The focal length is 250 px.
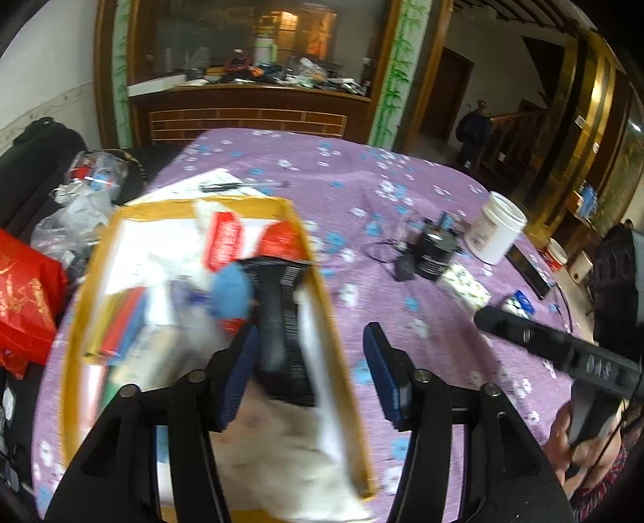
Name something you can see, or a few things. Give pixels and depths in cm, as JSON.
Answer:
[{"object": "white plastic jar", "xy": [497, 227], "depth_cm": 31.7}, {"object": "shallow yellow-rimmed box", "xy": [322, 289], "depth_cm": 21.3}, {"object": "glossy black packet", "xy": [278, 321], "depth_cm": 18.8}, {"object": "patterned flat pack", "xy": [466, 284], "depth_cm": 28.1}, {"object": "blue fuzzy sock", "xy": [231, 292], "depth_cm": 18.8}, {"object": "tabletop", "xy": [363, 190], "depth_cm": 43.8}]

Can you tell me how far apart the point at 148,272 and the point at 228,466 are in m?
0.211

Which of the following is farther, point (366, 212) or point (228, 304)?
point (366, 212)

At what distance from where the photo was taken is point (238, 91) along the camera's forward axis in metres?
0.866

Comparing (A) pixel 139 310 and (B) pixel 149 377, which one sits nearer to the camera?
(B) pixel 149 377

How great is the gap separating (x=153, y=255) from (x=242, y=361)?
0.716ft

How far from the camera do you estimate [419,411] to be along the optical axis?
0.198 feet

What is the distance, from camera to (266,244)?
0.835 ft

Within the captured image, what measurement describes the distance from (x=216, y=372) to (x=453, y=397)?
0.082 metres

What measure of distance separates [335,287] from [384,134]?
1.307 m

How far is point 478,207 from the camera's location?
0.526 metres

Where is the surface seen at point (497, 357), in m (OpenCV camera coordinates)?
(0.240, 0.120, 0.232)

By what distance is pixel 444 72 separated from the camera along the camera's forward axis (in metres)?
2.999

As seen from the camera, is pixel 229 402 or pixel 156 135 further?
pixel 156 135

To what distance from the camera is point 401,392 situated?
6.8 centimetres

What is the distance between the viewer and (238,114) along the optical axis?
3.100ft

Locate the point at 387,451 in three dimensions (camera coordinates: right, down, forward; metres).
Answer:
(0.066, 0.159, 0.159)

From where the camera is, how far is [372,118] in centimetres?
104.3
